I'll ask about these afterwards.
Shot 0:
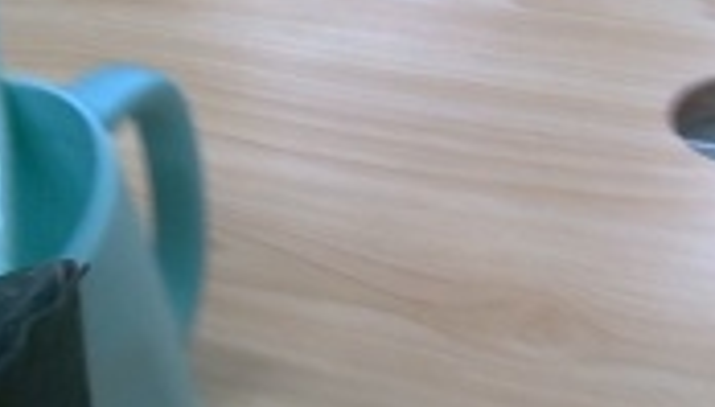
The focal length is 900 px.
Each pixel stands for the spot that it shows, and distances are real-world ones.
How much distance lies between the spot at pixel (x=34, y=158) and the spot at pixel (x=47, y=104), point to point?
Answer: Roughly 1.6 cm in a straight line.
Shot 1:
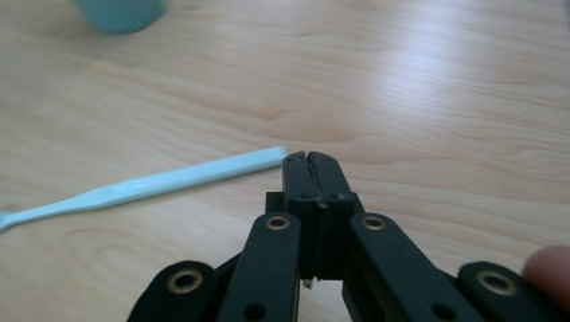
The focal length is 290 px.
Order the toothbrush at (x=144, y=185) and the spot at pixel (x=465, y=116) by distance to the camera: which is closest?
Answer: Going with the toothbrush at (x=144, y=185).
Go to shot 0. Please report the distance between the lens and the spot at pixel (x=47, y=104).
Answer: 17.9 cm, roughly.
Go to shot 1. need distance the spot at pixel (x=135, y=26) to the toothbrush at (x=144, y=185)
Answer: That's roughly 17.1 cm.
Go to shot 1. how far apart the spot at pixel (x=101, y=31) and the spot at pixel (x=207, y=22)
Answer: 9.5 cm
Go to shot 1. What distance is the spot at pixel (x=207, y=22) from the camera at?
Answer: It's 27.0 cm away.
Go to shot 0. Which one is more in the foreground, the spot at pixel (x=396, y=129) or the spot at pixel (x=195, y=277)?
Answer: The spot at pixel (x=195, y=277) is closer.
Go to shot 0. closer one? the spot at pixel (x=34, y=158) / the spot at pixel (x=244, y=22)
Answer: Going with the spot at pixel (x=34, y=158).
